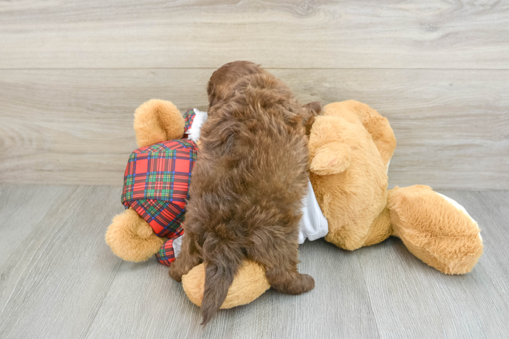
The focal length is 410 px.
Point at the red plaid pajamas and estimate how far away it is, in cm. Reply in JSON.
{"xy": [162, 186], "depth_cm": 56.7}
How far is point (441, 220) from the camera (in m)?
0.56
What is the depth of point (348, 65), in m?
0.67
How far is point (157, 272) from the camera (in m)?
0.60
